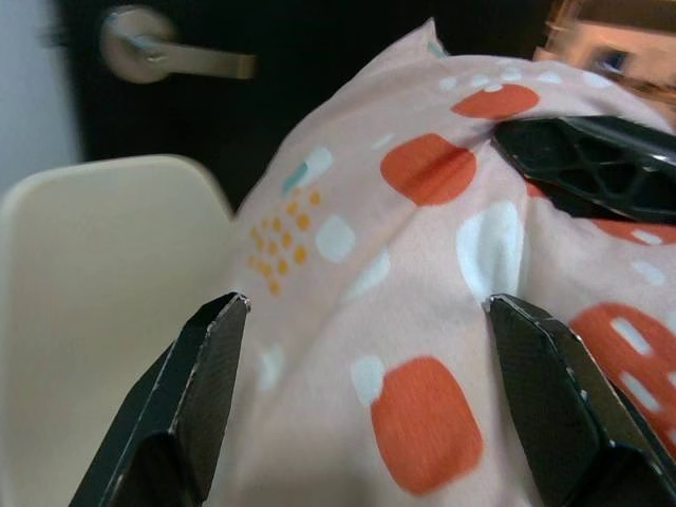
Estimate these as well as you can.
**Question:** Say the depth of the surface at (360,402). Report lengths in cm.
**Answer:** Looks like 10.0 cm.

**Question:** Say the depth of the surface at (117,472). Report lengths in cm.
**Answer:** Looks like 6.1 cm.

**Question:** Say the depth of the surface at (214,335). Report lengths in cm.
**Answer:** Looks like 8.7 cm.

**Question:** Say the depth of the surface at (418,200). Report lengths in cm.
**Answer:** Looks like 12.6 cm.

